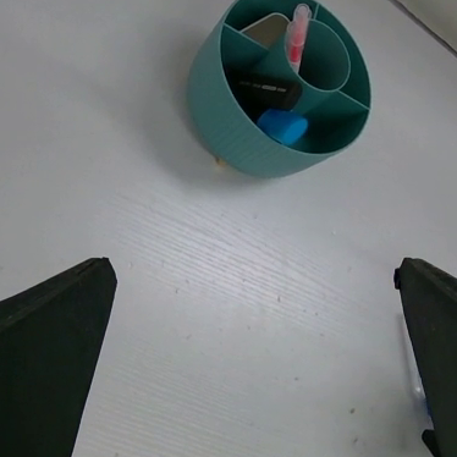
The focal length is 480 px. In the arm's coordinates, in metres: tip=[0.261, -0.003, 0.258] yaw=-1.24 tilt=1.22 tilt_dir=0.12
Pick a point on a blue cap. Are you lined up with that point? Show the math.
Blue cap: pixel (284, 126)
Going straight down, the gripper lands at: (104, 317)
Offset right in the image ≈ 0.095 m
Offset up in the image ≈ 0.132 m
Image right, in the arm's axes = (cos(yaw), sin(yaw)) = (cos(-1.24), sin(-1.24)) = (0.325, -0.946)
Image up, in the arm's axes = (-sin(yaw), cos(yaw)) = (0.946, 0.325)
Move = offset right × image right + offset up × image up = 0.095 × (0.325, -0.946) + 0.132 × (0.946, 0.325) = (0.156, -0.047) m
New position = tip + move = (0.261, -0.003) + (0.156, -0.047) = (0.417, -0.050) m
Length of the move = √(0.156² + (-0.047)²) = 0.163 m
Lined up (within 0.02 m)? 0.163 ≥ 0.02, so no
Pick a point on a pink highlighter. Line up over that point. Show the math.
Pink highlighter: pixel (297, 28)
Going straight down, the gripper lands at: (104, 317)
Offset right in the image ≈ 0.094 m
Offset up in the image ≈ 0.199 m
Image right, in the arm's axes = (cos(yaw), sin(yaw)) = (cos(-1.24), sin(-1.24)) = (0.325, -0.946)
Image up, in the arm's axes = (-sin(yaw), cos(yaw)) = (0.946, 0.325)
Move = offset right × image right + offset up × image up = 0.094 × (0.325, -0.946) + 0.199 × (0.946, 0.325) = (0.219, -0.024) m
New position = tip + move = (0.261, -0.003) + (0.219, -0.024) = (0.480, -0.027) m
Length of the move = √(0.219² + (-0.024)²) = 0.220 m
Lined up already (within 0.02 m)? 0.220 ≥ 0.02, so no
